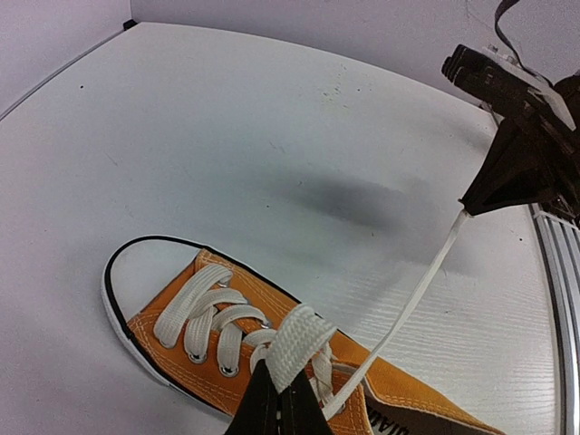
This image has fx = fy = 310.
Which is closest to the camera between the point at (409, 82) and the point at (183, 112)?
point at (183, 112)

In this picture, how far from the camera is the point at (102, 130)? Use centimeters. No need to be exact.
29

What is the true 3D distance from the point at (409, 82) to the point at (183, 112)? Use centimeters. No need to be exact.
36

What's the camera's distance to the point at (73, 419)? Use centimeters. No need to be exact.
13

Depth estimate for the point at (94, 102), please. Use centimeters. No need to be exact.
32

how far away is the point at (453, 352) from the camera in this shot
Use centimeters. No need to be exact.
19

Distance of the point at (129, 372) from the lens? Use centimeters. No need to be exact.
16

